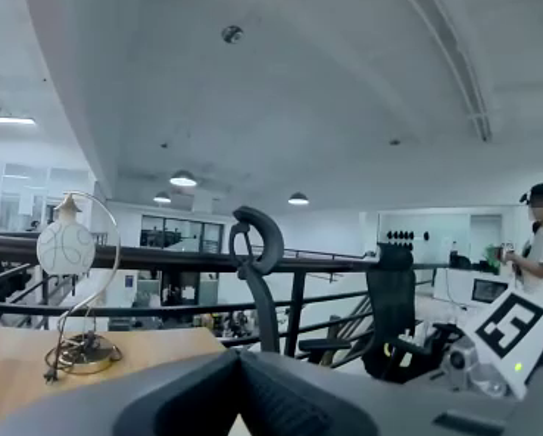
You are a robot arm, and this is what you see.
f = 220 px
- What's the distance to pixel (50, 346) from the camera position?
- 0.34m.
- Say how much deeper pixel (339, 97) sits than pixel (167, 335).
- 2.69m.
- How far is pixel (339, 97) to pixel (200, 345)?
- 3.75m.
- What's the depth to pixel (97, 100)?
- 1.90m.
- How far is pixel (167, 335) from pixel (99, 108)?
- 2.80m.
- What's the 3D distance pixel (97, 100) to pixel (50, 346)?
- 2.64m.
